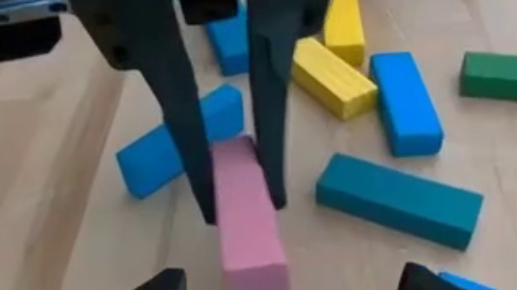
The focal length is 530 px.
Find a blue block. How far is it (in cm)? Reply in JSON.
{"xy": [407, 112], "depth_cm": 27.7}
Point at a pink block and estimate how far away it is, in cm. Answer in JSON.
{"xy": [248, 229], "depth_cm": 12.6}
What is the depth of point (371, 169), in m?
0.253
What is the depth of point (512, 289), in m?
0.217
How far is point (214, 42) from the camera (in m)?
0.347
